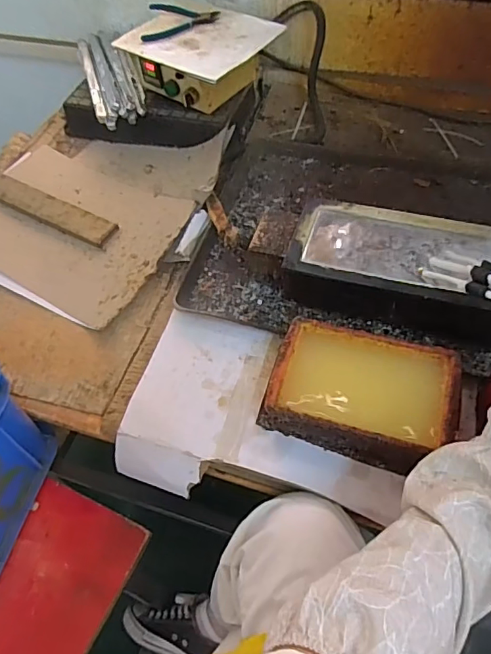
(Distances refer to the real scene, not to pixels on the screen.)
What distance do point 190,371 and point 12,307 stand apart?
332 mm

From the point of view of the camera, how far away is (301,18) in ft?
3.170

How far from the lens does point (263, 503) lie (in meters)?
0.539

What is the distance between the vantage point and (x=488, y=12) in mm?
843

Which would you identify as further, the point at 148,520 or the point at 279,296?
the point at 148,520

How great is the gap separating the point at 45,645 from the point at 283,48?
1.065 meters

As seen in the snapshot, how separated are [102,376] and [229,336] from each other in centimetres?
18.6

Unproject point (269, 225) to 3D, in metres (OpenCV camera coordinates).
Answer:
(0.033, -0.143, 0.702)

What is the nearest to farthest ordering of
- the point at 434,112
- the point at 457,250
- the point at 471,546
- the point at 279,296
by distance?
the point at 471,546, the point at 457,250, the point at 279,296, the point at 434,112

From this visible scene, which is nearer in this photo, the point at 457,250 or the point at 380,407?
the point at 380,407

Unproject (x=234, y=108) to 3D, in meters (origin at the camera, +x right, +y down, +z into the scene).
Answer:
(-0.021, -0.410, 0.942)

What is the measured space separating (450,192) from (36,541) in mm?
788

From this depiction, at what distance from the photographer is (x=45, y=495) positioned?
2.166 ft

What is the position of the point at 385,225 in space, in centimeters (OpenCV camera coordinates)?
(18.8, -13.6, 67.4)

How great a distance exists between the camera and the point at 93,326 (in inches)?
29.42

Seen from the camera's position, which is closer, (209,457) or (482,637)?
(209,457)

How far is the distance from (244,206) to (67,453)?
0.871 meters

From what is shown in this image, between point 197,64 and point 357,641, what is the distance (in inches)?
33.27

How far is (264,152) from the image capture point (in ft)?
2.958

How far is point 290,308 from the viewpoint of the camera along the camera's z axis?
2.328 ft

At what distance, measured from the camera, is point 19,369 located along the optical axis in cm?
72.3

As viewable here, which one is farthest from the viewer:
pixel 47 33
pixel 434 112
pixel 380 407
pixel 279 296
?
pixel 47 33

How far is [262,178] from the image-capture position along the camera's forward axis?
872 millimetres
